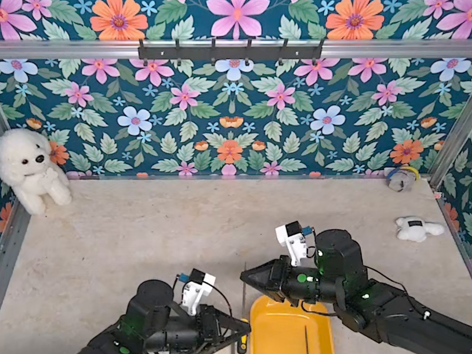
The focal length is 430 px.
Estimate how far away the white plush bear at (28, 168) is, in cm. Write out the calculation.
Edge pixels: (10, 129), (47, 207)
Actual span ≈ 22.7 cm
Apparent span = √((47 − 10)² + (207 − 129)²) = 86 px
Distance from the camera = focal length × actual span / apparent span = 430 × 22.7 / 86 = 113.5 cm
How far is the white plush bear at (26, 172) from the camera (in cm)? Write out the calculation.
Edge pixels: (3, 182), (48, 161)
Actual span ≈ 12.6 cm
Apparent span = √((48 − 3)² + (182 − 161)²) = 50 px
Distance from the camera = focal length × actual span / apparent span = 430 × 12.6 / 50 = 108.4 cm
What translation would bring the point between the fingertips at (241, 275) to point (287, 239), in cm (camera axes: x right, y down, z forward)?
8.2, -6.9, -2.5
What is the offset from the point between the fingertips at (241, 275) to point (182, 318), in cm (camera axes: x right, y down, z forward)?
-10.3, 4.5, -15.3
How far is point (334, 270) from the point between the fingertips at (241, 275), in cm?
19.5
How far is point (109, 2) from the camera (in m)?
0.886
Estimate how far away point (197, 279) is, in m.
0.767
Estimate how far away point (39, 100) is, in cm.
106.9
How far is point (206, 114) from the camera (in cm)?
111.1
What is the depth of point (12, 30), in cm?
92.8
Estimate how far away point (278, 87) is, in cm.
105.1
